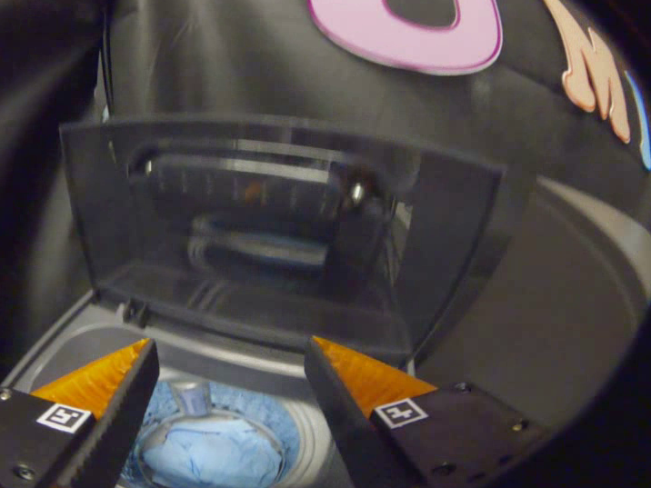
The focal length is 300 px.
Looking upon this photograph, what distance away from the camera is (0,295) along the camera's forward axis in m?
0.200

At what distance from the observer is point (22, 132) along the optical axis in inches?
7.32

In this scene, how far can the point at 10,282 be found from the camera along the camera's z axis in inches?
8.55

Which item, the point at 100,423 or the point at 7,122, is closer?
the point at 100,423

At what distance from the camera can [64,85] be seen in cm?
21.1

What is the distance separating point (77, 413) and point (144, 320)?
224 millimetres

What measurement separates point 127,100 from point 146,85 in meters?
0.035

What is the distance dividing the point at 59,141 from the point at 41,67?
125 millimetres

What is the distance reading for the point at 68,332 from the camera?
20.1 cm

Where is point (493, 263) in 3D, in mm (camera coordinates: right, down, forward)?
(262, 36, 405)

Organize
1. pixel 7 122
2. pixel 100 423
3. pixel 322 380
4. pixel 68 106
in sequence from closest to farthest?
pixel 100 423 < pixel 322 380 < pixel 7 122 < pixel 68 106

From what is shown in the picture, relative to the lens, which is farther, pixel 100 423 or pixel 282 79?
pixel 282 79

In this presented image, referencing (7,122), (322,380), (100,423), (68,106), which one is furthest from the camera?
(68,106)

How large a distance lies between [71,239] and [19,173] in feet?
0.451

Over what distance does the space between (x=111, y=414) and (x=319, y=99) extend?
1.278ft

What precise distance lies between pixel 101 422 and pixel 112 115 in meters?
0.406

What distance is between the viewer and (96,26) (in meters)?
0.197

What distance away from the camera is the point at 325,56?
298 mm

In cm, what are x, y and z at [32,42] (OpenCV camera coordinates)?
(-31.1, -27.8, 12.9)

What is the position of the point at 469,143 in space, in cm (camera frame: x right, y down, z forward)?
(20.4, -14.4, 34.6)

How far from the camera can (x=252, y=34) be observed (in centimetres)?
27.6

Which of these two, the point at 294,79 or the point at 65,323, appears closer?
the point at 65,323

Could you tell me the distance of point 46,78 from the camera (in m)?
0.182
